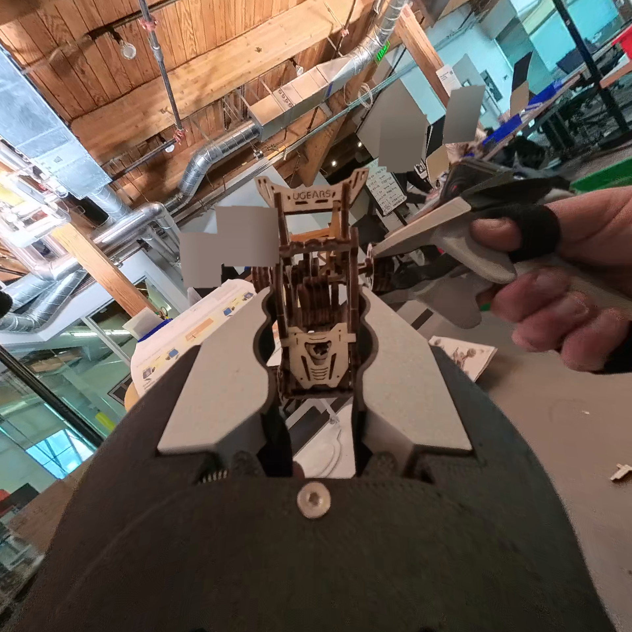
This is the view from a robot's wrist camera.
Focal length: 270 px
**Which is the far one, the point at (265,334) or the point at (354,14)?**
The point at (354,14)

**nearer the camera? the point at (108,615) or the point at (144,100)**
The point at (108,615)

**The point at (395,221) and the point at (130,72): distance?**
2.91 m

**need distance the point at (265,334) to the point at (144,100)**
3.78 m

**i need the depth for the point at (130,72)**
2.51 m

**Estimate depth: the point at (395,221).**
2.76 m

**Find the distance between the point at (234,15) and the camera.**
2.75 m

